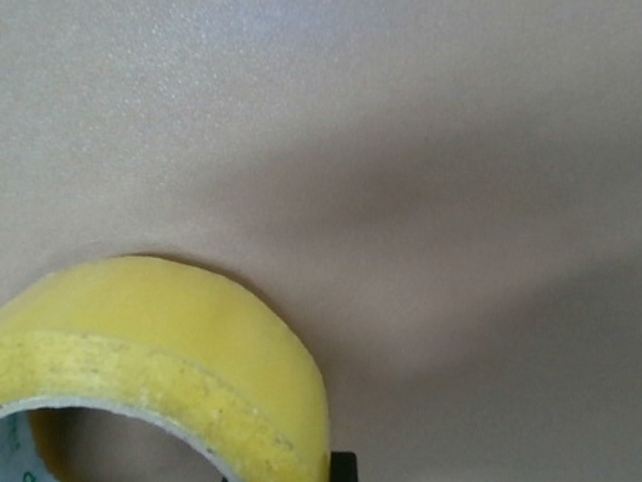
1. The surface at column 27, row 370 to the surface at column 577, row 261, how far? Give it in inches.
5.6 inches
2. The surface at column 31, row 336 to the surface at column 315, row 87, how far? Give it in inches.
3.7 inches
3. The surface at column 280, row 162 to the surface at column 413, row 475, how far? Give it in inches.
4.2 inches
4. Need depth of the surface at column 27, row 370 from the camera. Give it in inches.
4.3 inches
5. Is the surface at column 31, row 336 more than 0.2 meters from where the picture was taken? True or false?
False
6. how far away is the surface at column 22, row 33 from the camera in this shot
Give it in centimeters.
15.9 centimeters
